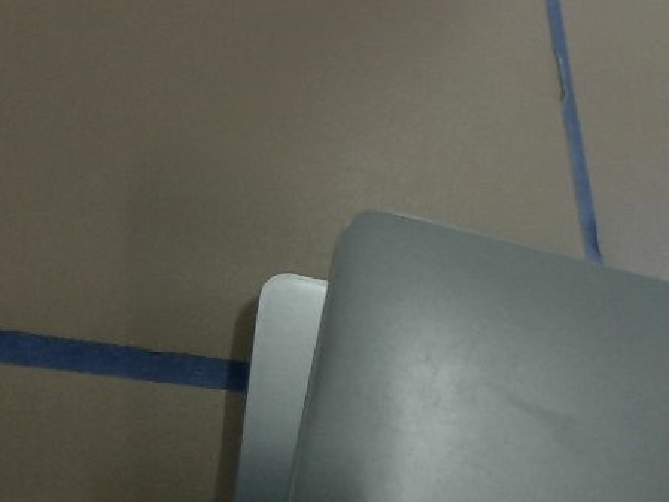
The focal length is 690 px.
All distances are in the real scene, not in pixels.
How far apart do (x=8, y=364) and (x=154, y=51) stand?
126mm

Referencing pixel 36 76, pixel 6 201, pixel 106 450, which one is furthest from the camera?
pixel 36 76

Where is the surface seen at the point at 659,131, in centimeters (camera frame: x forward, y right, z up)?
(35.9, 17.3, 6.4)

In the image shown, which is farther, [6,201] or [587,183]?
[587,183]

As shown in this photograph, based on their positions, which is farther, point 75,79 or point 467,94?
point 467,94

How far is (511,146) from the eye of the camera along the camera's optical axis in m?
0.31

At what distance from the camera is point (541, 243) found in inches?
11.61

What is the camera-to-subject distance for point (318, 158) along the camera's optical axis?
10.66 inches

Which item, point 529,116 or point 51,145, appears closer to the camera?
point 51,145

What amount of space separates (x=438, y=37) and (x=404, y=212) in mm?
102

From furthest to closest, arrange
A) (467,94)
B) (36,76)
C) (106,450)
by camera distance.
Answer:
(467,94), (36,76), (106,450)

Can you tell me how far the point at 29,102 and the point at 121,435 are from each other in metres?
0.12

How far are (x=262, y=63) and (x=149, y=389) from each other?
138mm

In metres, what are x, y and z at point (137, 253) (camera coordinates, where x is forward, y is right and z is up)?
(0.229, -0.063, -0.001)

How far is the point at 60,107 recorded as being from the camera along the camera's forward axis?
0.791ft

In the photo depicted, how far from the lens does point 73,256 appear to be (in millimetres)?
221

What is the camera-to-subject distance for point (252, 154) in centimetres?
26.1

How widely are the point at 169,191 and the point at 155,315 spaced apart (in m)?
0.04

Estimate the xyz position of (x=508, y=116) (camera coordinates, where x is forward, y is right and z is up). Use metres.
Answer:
(0.321, 0.082, 0.063)

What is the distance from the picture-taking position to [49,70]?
0.806 feet

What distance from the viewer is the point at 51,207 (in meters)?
0.23

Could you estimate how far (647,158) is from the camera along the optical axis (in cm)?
34.6

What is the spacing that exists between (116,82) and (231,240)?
7.1 cm
